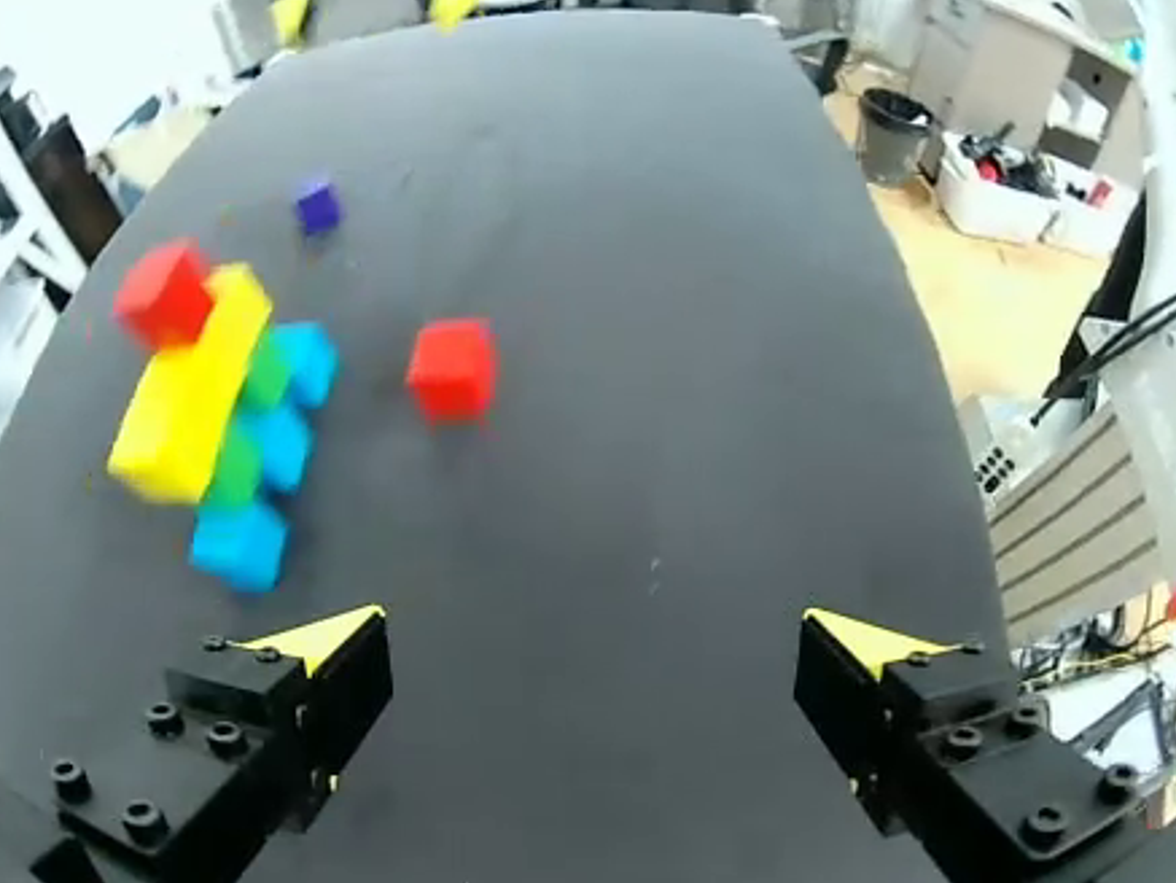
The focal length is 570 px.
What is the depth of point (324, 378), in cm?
27.4
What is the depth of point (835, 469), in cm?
24.1
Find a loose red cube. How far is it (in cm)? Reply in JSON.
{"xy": [450, 370], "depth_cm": 24.3}
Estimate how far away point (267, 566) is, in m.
0.22
